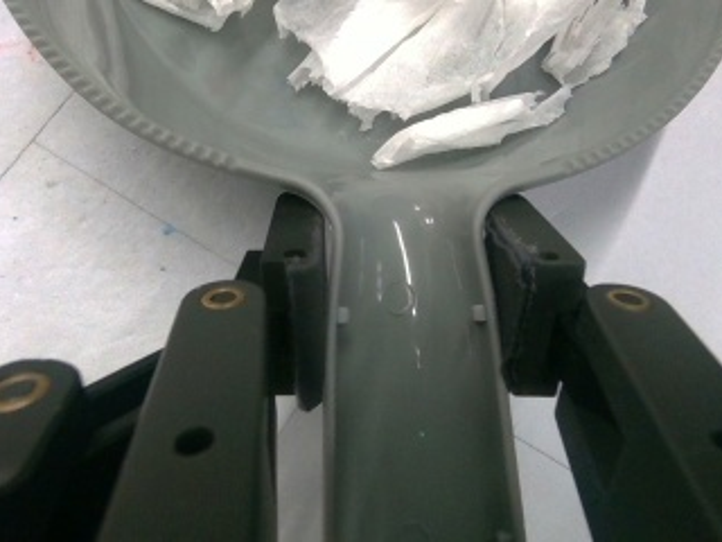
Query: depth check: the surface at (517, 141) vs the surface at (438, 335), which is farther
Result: surface at (517, 141)
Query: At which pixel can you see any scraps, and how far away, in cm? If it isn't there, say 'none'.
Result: (452, 57), 11.9 cm
